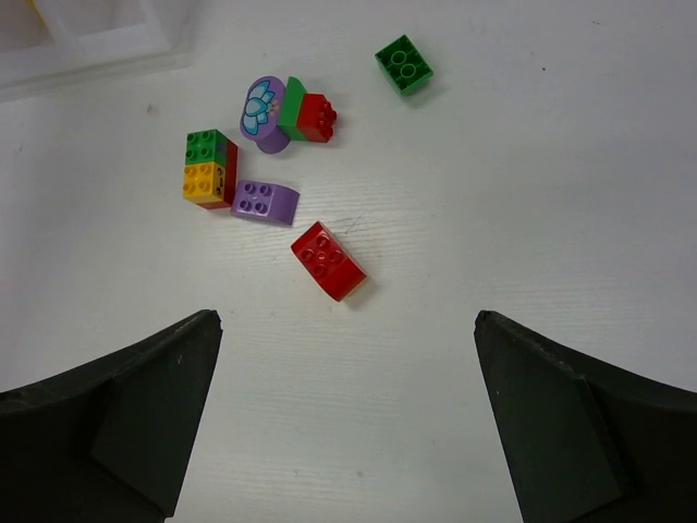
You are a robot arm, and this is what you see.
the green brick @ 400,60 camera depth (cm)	37.6
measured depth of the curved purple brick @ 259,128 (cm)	38.1
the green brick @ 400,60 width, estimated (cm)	3.3
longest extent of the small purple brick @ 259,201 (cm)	5.6
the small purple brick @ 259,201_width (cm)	3.4
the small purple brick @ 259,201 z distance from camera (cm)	38.2
